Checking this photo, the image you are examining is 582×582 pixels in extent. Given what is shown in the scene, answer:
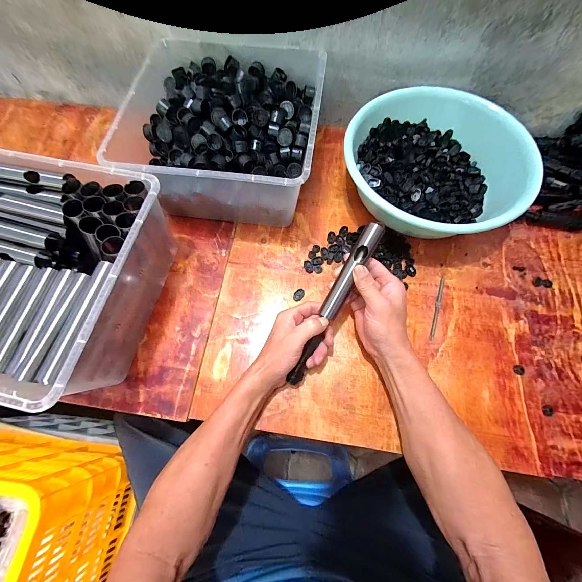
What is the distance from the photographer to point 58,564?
0.443m

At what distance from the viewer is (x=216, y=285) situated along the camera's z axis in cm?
45.6

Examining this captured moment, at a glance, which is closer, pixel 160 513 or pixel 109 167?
pixel 160 513

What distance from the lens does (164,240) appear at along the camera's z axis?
0.435 m

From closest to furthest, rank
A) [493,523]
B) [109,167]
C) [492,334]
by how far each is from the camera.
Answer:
[493,523] < [109,167] < [492,334]

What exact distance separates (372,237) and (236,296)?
0.775 feet

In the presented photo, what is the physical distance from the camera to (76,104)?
0.613 meters

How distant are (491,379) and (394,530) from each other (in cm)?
28.8

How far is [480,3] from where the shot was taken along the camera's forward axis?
1.250ft

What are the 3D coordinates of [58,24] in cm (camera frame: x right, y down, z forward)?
(-41.6, -47.8, 47.4)

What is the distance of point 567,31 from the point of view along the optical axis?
395mm

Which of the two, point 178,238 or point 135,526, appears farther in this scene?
point 178,238

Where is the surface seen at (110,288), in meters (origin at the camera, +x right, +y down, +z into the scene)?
(-0.209, -0.003, 0.307)

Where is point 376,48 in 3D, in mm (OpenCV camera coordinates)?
(143, -408, 446)

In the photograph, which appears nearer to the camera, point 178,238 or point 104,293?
point 104,293

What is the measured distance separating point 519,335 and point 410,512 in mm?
347

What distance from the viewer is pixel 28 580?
0.391 m

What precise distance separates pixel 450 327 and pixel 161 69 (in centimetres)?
68.0

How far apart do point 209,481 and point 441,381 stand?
34.3 centimetres

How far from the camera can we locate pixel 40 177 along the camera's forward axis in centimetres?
35.9

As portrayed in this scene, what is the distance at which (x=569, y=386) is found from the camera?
39.1 centimetres

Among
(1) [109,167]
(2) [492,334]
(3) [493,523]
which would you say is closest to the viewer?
(3) [493,523]

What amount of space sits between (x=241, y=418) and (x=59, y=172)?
414 mm
